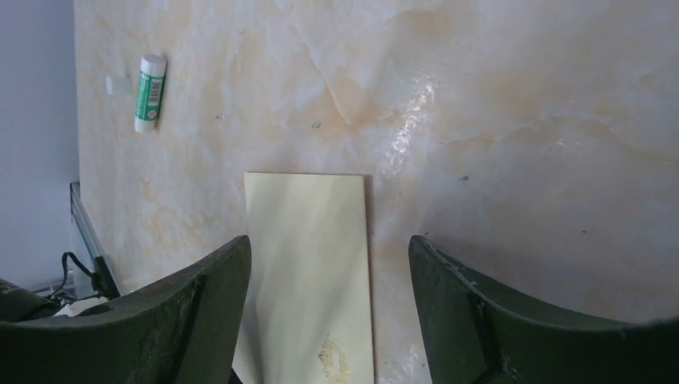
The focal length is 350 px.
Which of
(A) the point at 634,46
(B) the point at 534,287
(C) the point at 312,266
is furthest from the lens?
(C) the point at 312,266

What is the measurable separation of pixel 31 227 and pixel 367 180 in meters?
0.85

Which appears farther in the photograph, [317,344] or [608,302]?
[317,344]

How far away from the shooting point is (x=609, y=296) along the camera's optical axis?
109 mm

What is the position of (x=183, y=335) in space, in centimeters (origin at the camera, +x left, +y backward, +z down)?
(3.7, -8.1, 3.3)

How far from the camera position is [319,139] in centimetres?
18.9

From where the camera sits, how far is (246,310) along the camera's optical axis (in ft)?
0.89

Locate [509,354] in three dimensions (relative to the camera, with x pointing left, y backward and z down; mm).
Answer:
(-32, -65, 30)

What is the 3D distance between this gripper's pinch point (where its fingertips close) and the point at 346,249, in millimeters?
39

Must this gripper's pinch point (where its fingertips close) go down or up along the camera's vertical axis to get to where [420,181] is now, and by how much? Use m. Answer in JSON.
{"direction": "up", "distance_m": 0.026}

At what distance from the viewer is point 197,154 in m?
0.29

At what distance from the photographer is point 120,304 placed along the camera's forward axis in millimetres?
77

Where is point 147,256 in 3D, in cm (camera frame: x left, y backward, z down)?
(24.0, -43.0, 7.7)

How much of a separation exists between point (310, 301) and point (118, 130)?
0.38 m

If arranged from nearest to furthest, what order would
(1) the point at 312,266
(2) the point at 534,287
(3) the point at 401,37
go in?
(2) the point at 534,287 < (3) the point at 401,37 < (1) the point at 312,266

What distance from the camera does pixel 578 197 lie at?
0.364 ft

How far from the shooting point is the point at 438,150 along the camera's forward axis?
14.2 cm

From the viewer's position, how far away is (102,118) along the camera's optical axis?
48.5cm

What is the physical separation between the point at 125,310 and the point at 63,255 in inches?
36.95

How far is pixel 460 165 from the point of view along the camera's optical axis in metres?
0.14

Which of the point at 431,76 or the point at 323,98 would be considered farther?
the point at 323,98

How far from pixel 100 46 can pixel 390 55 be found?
46.3 centimetres

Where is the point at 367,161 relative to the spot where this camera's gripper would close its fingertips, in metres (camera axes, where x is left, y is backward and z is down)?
(-0.018, -0.020, -0.037)

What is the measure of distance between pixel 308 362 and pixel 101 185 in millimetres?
499

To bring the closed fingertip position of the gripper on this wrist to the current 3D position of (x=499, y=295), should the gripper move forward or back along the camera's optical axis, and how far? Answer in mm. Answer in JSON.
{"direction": "back", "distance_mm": 66}

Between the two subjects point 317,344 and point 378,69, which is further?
point 317,344

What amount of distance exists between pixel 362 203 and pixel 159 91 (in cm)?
25.3
